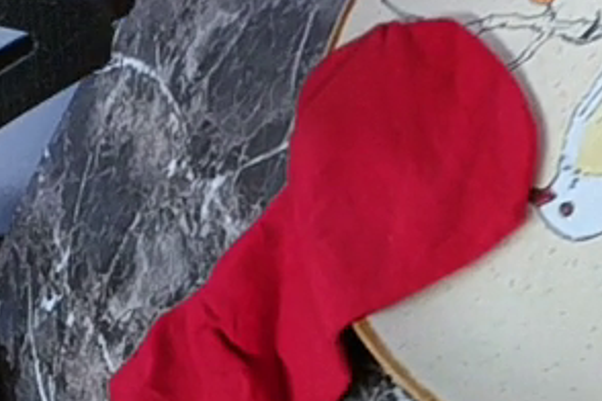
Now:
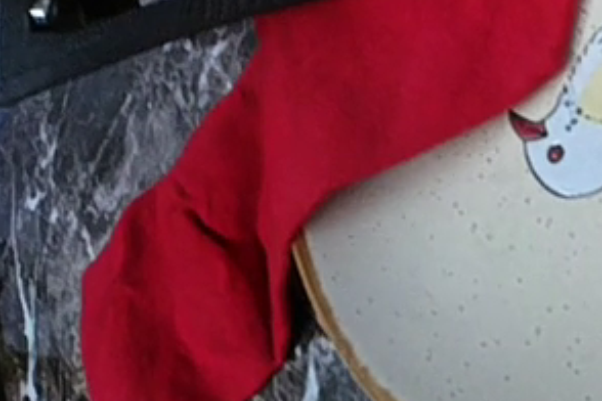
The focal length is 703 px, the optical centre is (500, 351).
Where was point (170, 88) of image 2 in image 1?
[175, 214]
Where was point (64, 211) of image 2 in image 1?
[80, 316]
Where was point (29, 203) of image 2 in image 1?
[46, 304]
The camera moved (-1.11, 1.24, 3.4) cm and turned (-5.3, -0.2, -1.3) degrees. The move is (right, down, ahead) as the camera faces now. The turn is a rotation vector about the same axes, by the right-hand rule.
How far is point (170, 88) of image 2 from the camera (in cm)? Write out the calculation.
In image 1: (175, 214)
Lens distortion: too large to triangulate
Depth by eye ≈ 22.8 cm
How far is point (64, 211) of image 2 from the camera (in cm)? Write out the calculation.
In image 1: (80, 316)
Lens distortion: too large to triangulate
Depth by eye ≈ 27.0 cm
